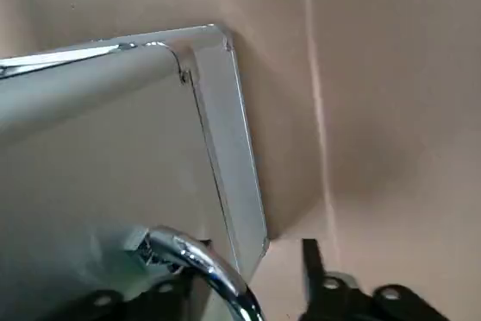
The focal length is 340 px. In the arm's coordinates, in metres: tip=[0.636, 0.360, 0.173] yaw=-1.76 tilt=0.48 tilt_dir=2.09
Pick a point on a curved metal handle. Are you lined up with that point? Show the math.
Curved metal handle: pixel (173, 246)
Spot straight below the gripper: (258, 253)
Gap right in the image ≈ -0.027 m
Gap up in the image ≈ 0.017 m
Image right, in the arm's axes = (cos(yaw), sin(yaw)) = (cos(-1.76), sin(-1.76)) = (-0.188, -0.982)
Image up, in the arm's axes = (-sin(yaw), cos(yaw)) = (0.982, -0.188)
Move = gap right × image right + gap up × image up = -0.027 × (-0.188, -0.982) + 0.017 × (0.982, -0.188) = (0.022, 0.023) m
Goal = tip + move = (0.636, 0.360) + (0.022, 0.023) = (0.658, 0.383) m
Length of the move = √(0.022² + 0.023²) = 0.032 m
Lined up (within 0.02 m)? 0.032 ≥ 0.02, so no
